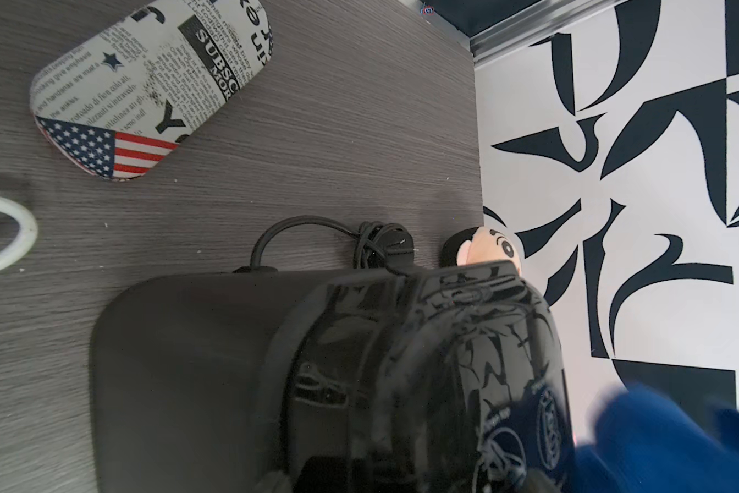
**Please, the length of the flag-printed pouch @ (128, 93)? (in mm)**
About 162 millimeters.

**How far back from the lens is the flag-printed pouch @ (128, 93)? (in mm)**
About 204 millimeters.

